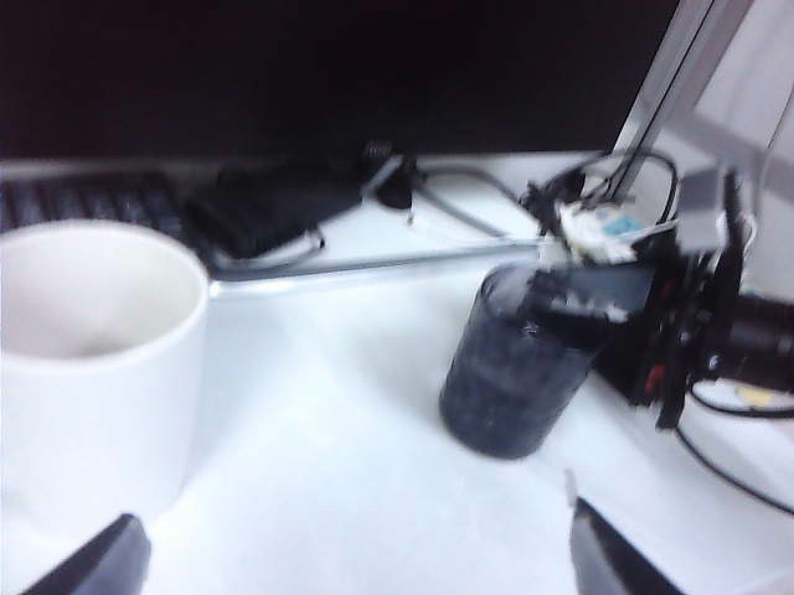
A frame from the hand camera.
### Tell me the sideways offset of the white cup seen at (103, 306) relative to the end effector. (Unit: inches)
Left: 5.0 inches

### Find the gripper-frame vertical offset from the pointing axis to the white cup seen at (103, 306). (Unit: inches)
Down: 1.8 inches

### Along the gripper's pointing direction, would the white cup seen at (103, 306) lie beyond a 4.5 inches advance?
Yes

